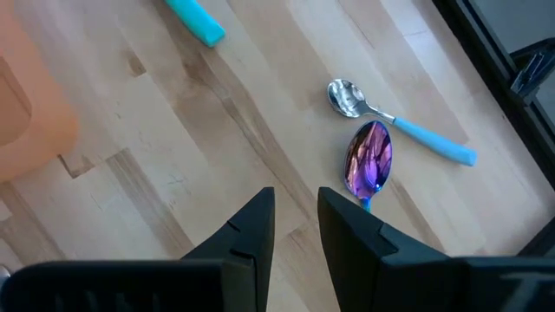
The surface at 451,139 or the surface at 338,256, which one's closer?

the surface at 338,256

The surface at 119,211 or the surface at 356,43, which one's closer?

the surface at 119,211

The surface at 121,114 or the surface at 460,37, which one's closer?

the surface at 121,114

